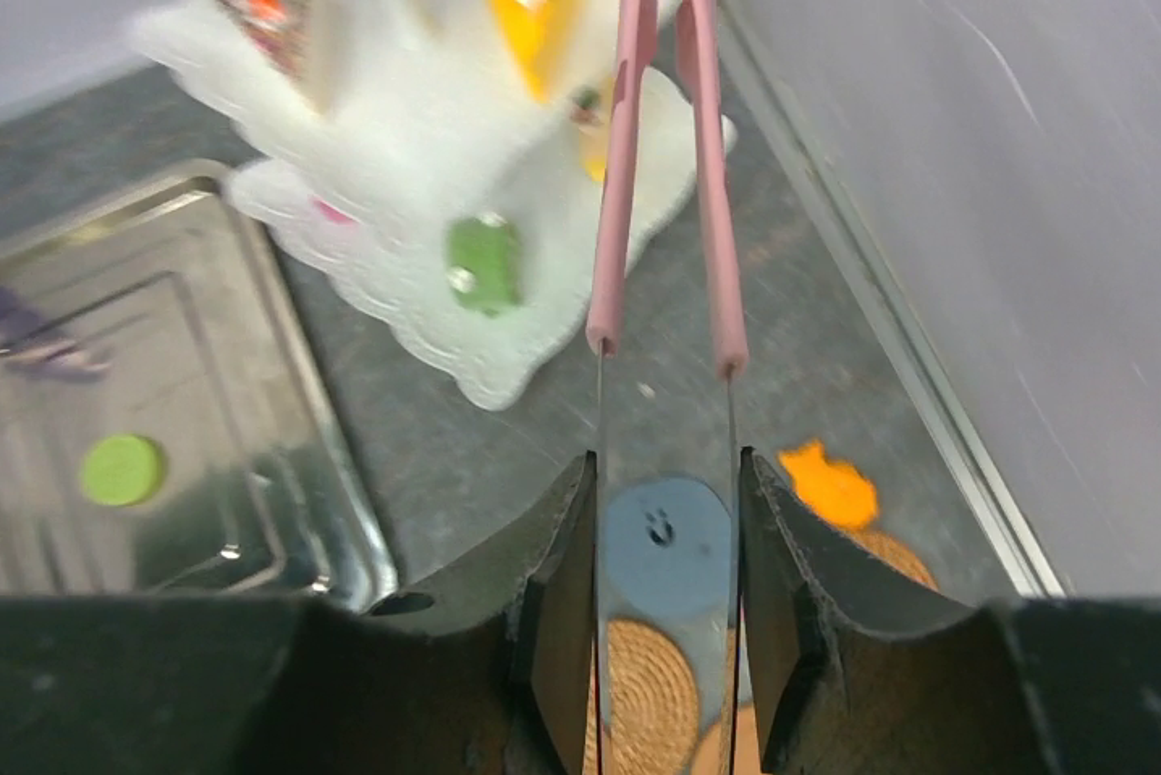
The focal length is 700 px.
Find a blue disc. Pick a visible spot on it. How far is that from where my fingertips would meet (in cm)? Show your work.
Where the fingertips would meet: at (671, 469), depth ≈ 15.0 cm
Blue disc: at (665, 550), depth ≈ 42.0 cm
Forward = object depth − fingertip depth = 42.0 − 15.0 = 27.0 cm
Right of the fingertips ≈ -0.7 cm
Down from the fingertips ≈ 7.9 cm
Straight-line distance = √(forward² + right² + down²) = √(27.0² + (-0.7)² + 7.9²) = 28.1 cm
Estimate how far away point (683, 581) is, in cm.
41.6
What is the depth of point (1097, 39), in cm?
25.2
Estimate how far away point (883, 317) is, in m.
0.453
